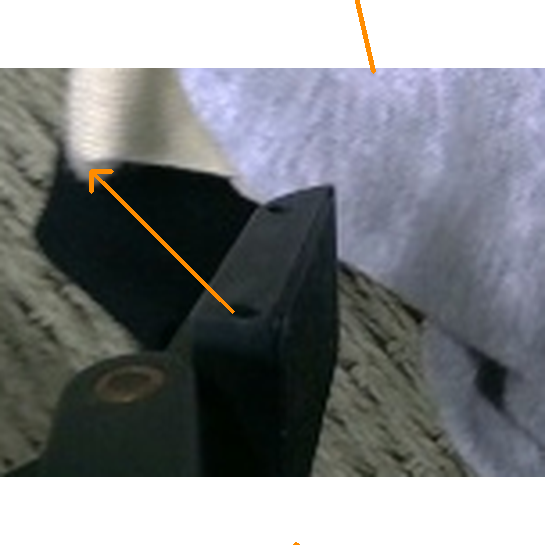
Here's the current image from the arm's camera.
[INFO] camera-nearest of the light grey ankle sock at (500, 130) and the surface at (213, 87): the light grey ankle sock at (500, 130)
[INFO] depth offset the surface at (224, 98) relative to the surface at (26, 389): -80 mm
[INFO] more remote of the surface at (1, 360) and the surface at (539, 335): the surface at (1, 360)
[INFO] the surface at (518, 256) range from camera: 91 mm
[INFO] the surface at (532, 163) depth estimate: 90 mm
